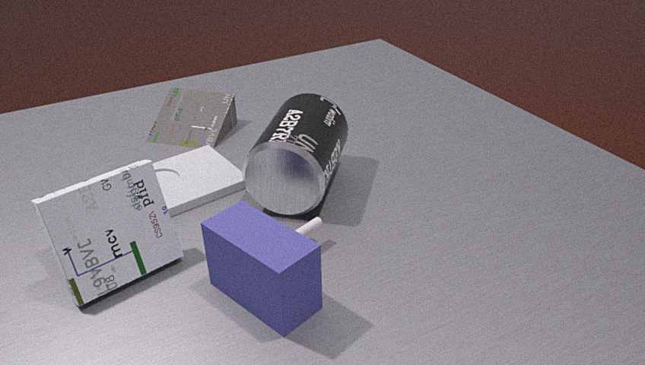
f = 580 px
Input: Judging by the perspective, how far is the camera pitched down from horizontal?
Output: 32 deg
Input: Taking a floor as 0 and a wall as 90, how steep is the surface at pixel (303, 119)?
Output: 12 deg
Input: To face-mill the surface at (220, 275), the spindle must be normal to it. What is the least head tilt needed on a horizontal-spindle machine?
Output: 0 deg
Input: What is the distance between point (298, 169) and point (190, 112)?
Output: 225 mm
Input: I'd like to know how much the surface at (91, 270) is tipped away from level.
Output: 71 deg
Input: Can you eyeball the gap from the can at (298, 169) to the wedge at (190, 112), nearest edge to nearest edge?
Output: 79 mm
